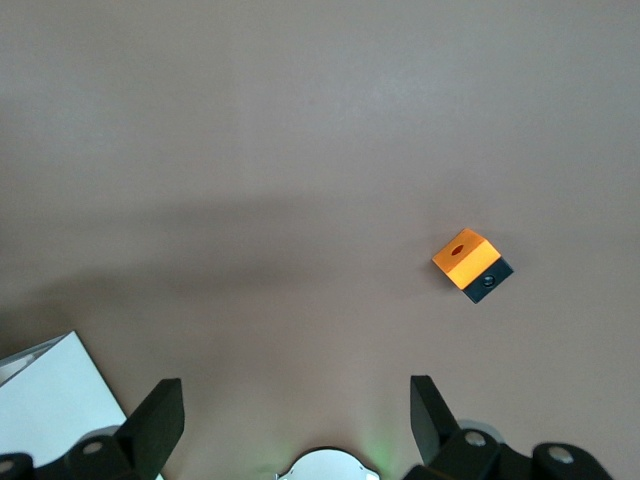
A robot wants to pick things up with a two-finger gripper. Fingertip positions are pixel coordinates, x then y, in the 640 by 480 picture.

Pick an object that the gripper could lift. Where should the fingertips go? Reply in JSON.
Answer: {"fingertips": [[446, 283], [495, 244]]}

